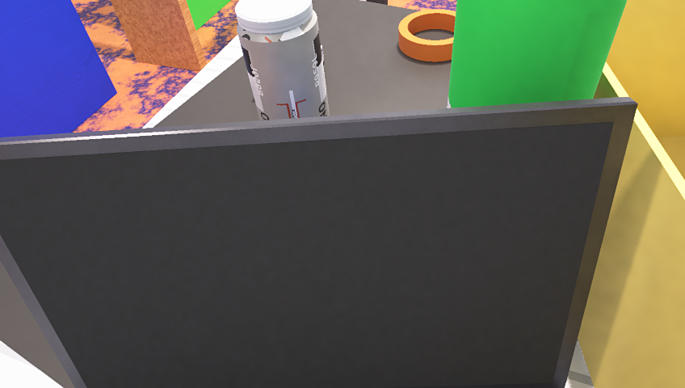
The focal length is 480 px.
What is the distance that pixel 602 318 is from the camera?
31.8 cm

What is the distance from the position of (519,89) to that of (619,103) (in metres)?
0.06

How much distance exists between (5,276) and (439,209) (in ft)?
1.38

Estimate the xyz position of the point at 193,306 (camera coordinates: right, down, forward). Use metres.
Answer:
(-0.090, 0.068, 0.290)

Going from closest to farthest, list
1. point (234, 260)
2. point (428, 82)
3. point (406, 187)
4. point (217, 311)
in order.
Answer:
point (406, 187)
point (234, 260)
point (217, 311)
point (428, 82)

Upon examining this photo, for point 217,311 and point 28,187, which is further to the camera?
point 217,311

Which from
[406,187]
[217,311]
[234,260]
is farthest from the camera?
[217,311]

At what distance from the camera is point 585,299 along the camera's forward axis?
280 millimetres

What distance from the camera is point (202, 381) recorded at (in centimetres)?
32.7

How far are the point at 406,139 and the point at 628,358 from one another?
0.20 m

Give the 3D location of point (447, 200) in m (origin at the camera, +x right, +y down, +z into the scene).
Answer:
(0.053, 0.003, 0.245)

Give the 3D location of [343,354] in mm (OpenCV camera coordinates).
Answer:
(1, 103, 309)

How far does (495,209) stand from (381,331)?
4.20 inches

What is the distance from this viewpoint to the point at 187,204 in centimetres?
25.1

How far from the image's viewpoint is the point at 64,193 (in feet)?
0.82

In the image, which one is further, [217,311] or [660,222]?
[217,311]

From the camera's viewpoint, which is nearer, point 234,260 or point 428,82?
point 234,260

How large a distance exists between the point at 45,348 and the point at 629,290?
0.43m

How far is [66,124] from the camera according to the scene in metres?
1.90

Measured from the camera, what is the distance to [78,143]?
0.768 feet

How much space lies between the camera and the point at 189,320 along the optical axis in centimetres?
29.7

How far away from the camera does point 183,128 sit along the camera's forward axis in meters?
0.23

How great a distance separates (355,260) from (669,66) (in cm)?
37.0
